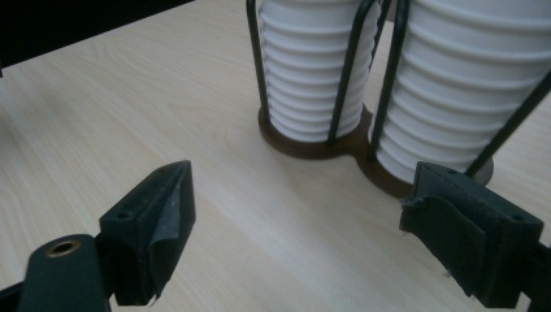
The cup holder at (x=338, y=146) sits 24.4 centimeters from the camera.
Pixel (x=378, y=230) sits 20.0 centimeters from the camera.
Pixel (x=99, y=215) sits 22.5 centimeters from the camera.
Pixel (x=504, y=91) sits 14.4 centimeters from the camera.
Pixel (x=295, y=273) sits 18.4 centimeters from the camera.
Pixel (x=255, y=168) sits 24.9 centimeters from the camera.
